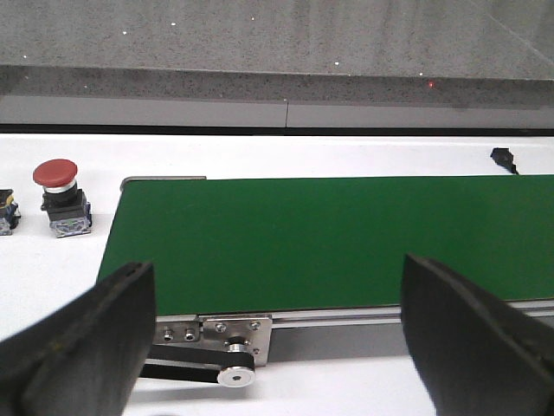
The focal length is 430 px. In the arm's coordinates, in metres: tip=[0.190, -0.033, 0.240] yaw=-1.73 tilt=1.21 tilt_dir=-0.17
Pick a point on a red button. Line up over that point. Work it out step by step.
Red button: at (56, 172)
Spot straight below the gripper: below the picture
Error right in the picture ≈ -0.196 m
Error up in the picture ≈ 0.249 m
Picture right, in the arm's axes = (cos(yaw), sin(yaw)) = (cos(-1.73), sin(-1.73)) = (-0.159, -0.987)
Picture up, in the arm's axes = (-sin(yaw), cos(yaw)) = (0.987, -0.159)
Move = error right * picture right + error up * picture up = -0.196 * (-0.159, -0.987) + 0.249 * (0.987, -0.159) = (0.277, 0.154) m
New position = tip + move = (0.190, -0.033) + (0.277, 0.154) = (0.467, 0.121) m
Length of the move = sqrt(0.277^2 + 0.154^2) = 0.317 m
Lined up before the move (within 0.02 m)? 0.317 >= 0.02, so no
